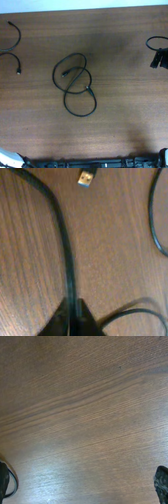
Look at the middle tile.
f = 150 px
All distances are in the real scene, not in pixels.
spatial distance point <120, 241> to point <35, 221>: 10.9 cm
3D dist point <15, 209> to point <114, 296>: 15.7 cm
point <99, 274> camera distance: 18.6 cm
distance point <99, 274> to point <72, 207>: 8.4 cm
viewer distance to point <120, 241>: 19.7 cm
